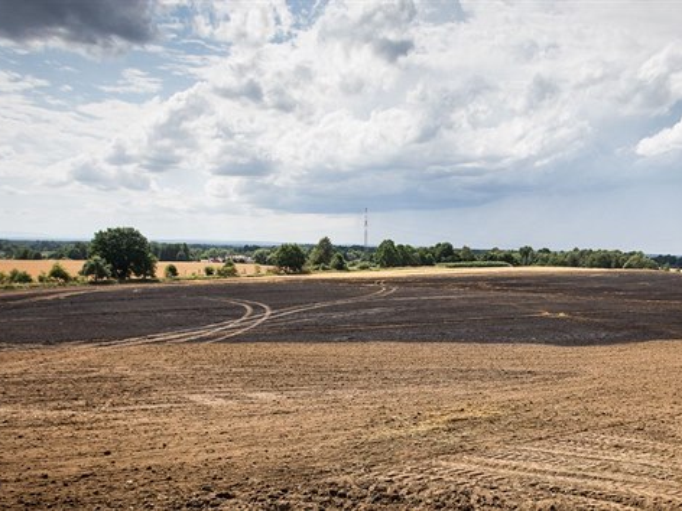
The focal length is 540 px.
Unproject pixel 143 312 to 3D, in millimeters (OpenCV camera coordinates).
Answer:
(-12584, 3656, 34685)

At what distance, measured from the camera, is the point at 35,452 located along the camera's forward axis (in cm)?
1062

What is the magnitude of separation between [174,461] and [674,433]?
423 inches

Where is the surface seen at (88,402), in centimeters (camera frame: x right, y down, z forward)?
(-657, 383, 1417)

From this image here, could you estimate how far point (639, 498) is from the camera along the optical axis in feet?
29.4

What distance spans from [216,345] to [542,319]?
757 inches

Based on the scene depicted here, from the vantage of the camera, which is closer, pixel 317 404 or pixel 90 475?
pixel 90 475

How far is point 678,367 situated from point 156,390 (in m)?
17.5

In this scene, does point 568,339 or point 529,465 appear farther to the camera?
point 568,339

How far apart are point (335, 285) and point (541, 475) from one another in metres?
51.3

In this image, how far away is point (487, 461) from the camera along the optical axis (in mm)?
10303

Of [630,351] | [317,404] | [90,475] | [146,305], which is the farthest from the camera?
[146,305]

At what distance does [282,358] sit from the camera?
20.1m

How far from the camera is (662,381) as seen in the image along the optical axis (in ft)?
55.8

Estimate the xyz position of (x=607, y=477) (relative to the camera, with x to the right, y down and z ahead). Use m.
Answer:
(4.76, 3.96, 9.70)

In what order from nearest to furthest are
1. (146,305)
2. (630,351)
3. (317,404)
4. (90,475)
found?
(90,475) → (317,404) → (630,351) → (146,305)

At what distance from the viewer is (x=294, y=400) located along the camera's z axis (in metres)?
14.5

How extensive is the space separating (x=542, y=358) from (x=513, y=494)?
1240 centimetres

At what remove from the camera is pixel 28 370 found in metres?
18.0

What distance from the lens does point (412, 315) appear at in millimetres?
33530

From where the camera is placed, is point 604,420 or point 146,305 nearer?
point 604,420

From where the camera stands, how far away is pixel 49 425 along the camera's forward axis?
1228cm

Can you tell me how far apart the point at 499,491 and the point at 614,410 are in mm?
6235
